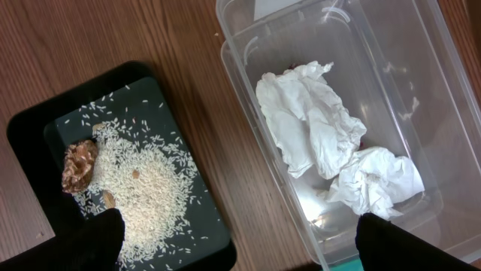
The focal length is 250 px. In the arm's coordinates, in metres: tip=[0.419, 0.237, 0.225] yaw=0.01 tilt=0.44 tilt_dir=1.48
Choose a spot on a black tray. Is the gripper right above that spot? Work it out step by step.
Black tray: at (39, 128)
Going straight down, the gripper lands at: (232, 158)
Gap right in the image: about -0.249 m
Gap up in the image: about 0.037 m
Image right, in the arm's axes = (cos(yaw), sin(yaw)) = (cos(0.01), sin(0.01)) = (1.000, 0.010)
Image up, in the arm's axes = (-sin(yaw), cos(yaw)) = (-0.010, 1.000)
Move = gap right * image right + gap up * image up = -0.249 * (1.000, 0.010) + 0.037 * (-0.010, 1.000) = (-0.249, 0.035) m
New position = tip + move = (0.419, 0.237) + (-0.249, 0.035) = (0.170, 0.272) m
Length of the move = sqrt((-0.249)^2 + 0.035^2) = 0.251 m
Lined up (within 0.02 m)? 0.251 >= 0.02, so no
